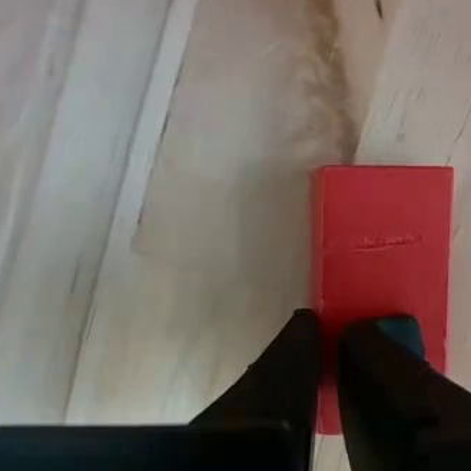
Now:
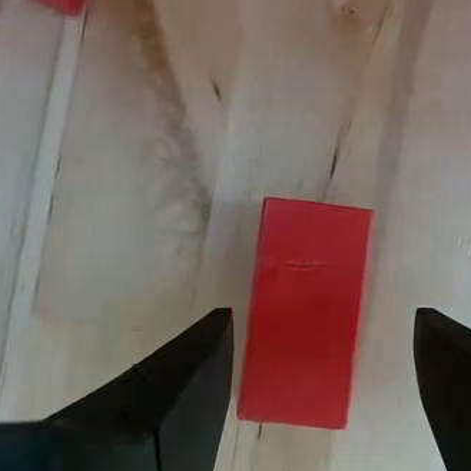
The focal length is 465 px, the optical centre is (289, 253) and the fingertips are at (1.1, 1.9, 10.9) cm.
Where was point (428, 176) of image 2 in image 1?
out of view
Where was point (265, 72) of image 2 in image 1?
out of view
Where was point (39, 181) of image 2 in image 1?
[152, 94]
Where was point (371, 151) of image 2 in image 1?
out of view
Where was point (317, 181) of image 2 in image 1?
out of view
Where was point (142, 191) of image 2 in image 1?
[278, 118]
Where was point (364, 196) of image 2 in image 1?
out of view
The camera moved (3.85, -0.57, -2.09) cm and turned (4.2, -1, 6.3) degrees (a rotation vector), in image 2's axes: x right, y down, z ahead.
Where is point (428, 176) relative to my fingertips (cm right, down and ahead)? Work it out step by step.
In image 1: out of view, so can't triangulate
Depth ≈ 14.0 cm
Right of the camera = (x - centre x) × depth / focal length = (428 - 289) × 14.0 / 465 = 4.2 cm
Down from the camera = (y - centre y) × depth / focal length = (176 - 253) × 14.0 / 465 = -2.3 cm
From the fingertips = (right, down, depth) - fingertips = (4.2, -2.3, 14.0) - (1.1, 1.9, 10.9) = (3.1, -4.2, 3.1) cm
Between the fingers? no
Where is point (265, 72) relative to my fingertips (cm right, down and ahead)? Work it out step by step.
In image 1: out of view, so can't triangulate
Depth ≈ 13.6 cm
Right of the camera = (x - centre x) × depth / focal length = (265 - 289) × 13.6 / 465 = -0.7 cm
Down from the camera = (y - centre y) × depth / focal length = (72 - 253) × 13.6 / 465 = -5.3 cm
From the fingertips = (right, down, depth) - fingertips = (-0.7, -5.3, 13.6) - (1.1, 1.9, 10.9) = (-1.8, -7.2, 2.7) cm
Between the fingers? no
